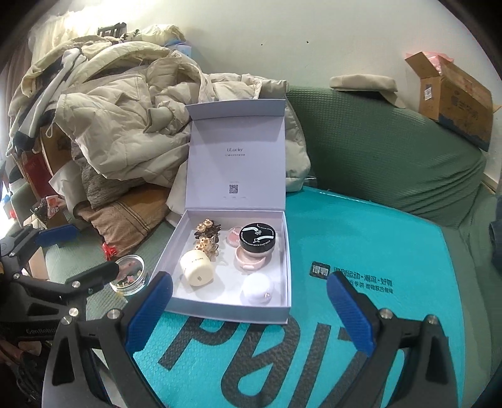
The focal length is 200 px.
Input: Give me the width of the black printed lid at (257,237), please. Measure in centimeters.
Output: approx. 6.5 cm
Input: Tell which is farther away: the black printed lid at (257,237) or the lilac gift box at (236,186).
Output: the lilac gift box
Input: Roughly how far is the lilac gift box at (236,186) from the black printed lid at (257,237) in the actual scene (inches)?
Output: approx. 5.2 in
